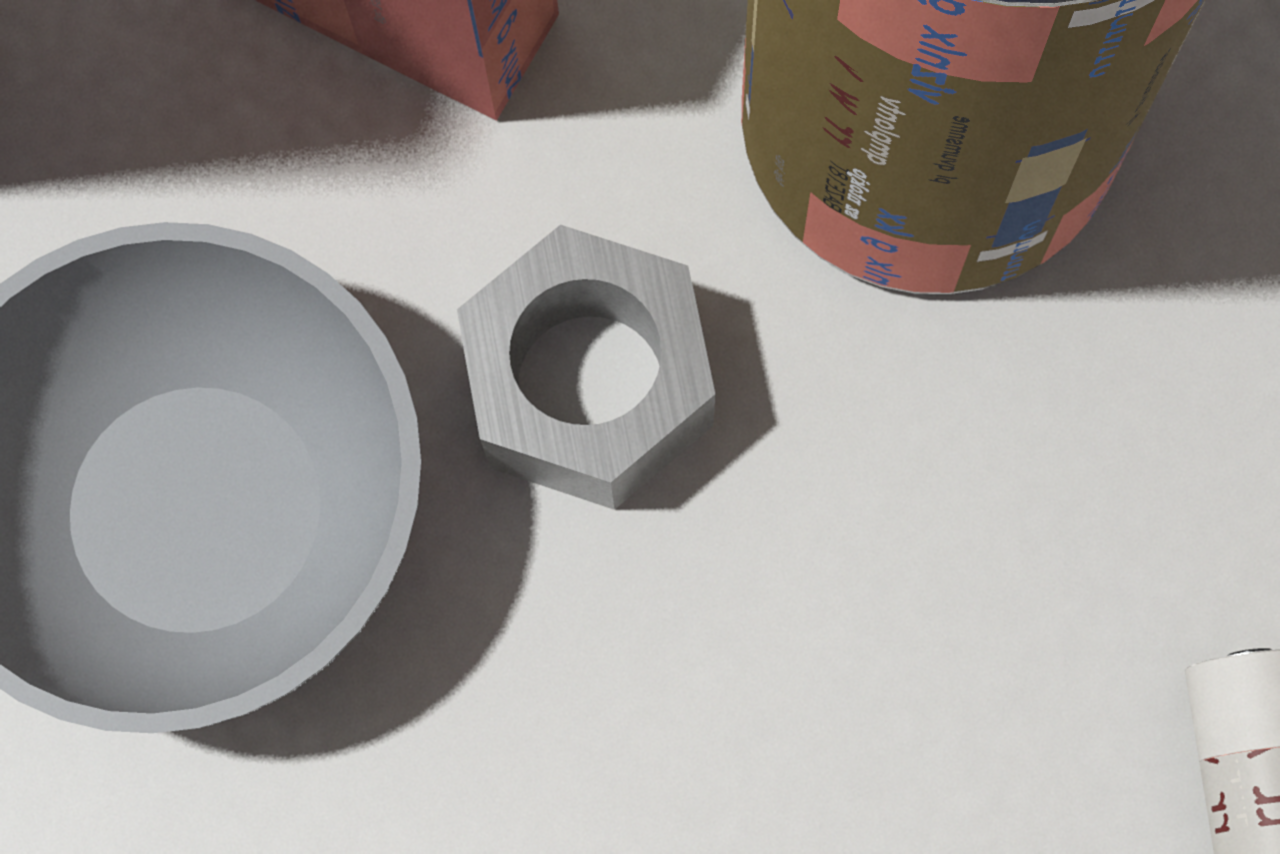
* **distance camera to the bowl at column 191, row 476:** 15 inches
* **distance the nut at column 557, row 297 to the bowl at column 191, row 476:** 3 inches
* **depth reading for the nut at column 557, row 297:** 15 inches
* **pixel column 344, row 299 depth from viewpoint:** 14 inches
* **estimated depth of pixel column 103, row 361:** 15 inches
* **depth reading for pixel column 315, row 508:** 15 inches
